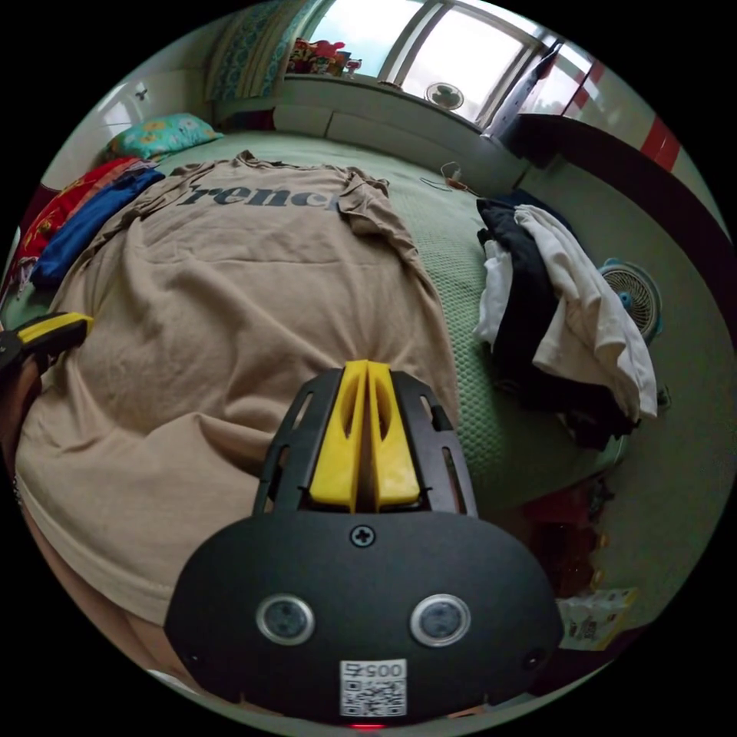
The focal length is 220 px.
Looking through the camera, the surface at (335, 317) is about 7.0 in away.
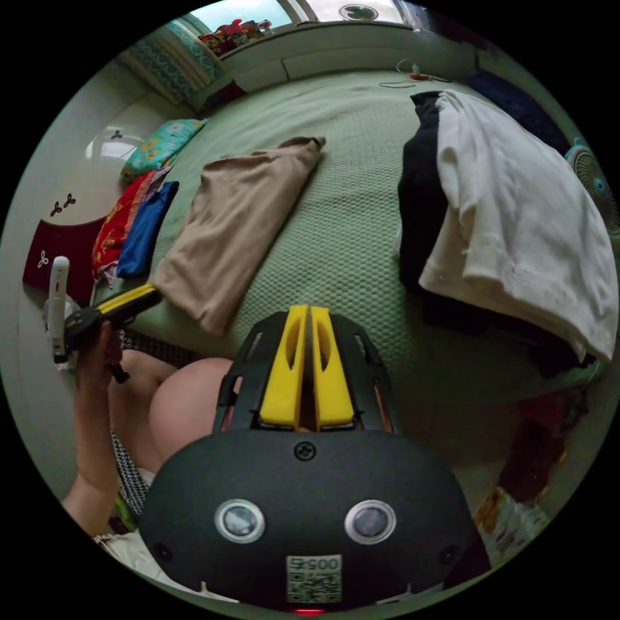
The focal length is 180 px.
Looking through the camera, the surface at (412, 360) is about 6.7 in away.
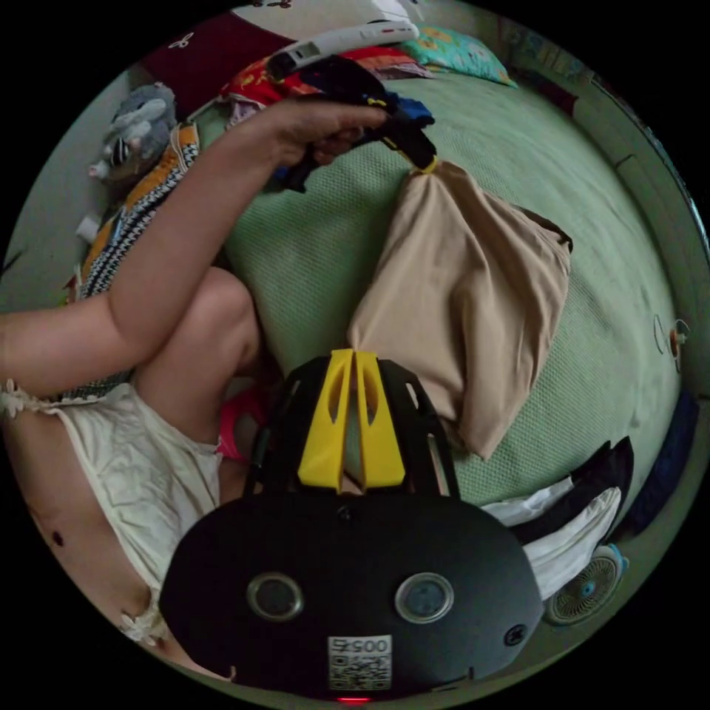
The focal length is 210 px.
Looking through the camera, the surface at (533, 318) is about 7.8 in away.
